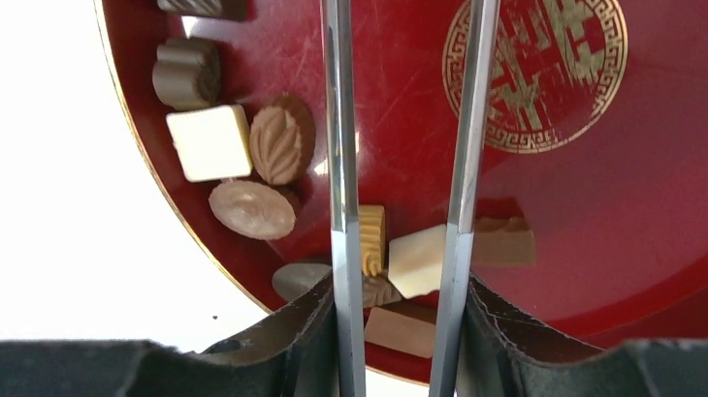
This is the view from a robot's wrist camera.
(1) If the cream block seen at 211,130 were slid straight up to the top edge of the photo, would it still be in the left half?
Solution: yes
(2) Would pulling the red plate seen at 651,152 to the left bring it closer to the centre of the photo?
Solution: yes
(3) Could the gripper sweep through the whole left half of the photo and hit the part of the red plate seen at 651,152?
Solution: no
